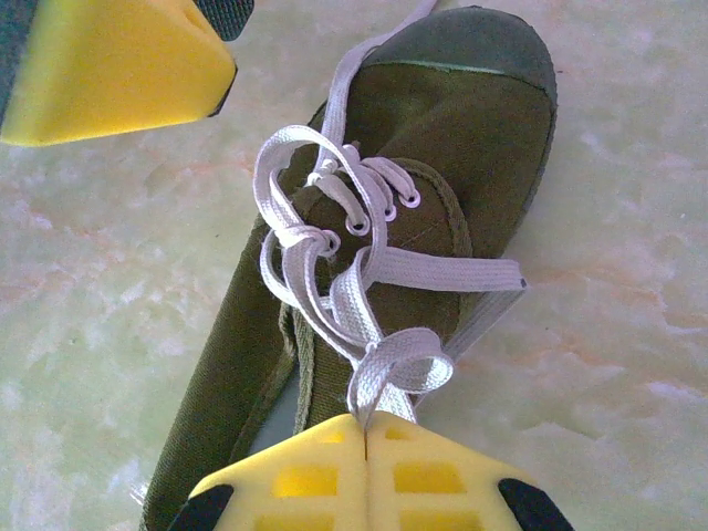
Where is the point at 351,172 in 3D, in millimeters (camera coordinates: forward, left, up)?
(128, 2, 28)

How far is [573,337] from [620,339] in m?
0.017

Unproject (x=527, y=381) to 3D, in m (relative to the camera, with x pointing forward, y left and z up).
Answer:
(0.169, -0.067, -0.045)

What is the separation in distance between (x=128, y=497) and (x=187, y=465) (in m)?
0.070

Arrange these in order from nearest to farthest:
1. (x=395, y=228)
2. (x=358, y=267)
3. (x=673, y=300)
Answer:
(x=358, y=267), (x=395, y=228), (x=673, y=300)

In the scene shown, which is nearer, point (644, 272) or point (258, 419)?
point (258, 419)

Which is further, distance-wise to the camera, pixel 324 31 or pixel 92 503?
pixel 324 31

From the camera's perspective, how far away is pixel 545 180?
19.4 centimetres

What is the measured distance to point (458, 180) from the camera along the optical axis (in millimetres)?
153

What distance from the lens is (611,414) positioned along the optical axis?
6.27 inches

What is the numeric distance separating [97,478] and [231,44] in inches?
9.66

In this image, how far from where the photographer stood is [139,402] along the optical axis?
0.657 feet

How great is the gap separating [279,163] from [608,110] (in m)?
0.159

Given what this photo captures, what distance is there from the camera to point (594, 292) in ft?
0.571

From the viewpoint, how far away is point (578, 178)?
191mm

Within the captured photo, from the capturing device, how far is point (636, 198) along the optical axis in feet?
0.599

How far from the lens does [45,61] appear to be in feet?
0.204

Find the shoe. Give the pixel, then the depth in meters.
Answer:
(470,145), 0.158 meters
